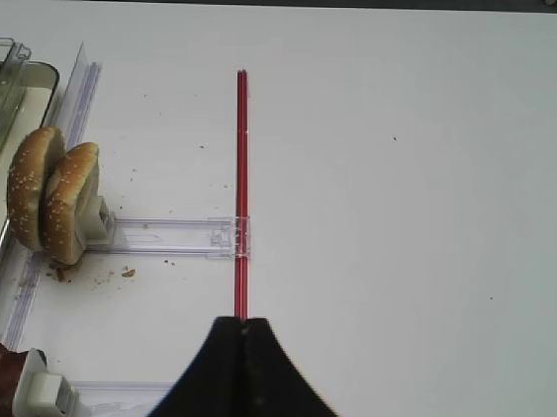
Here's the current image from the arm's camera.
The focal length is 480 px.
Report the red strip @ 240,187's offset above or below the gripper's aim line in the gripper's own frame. down by 44 millimeters
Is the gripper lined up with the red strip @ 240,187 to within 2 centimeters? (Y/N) N
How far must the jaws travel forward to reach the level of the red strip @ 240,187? 276 millimeters
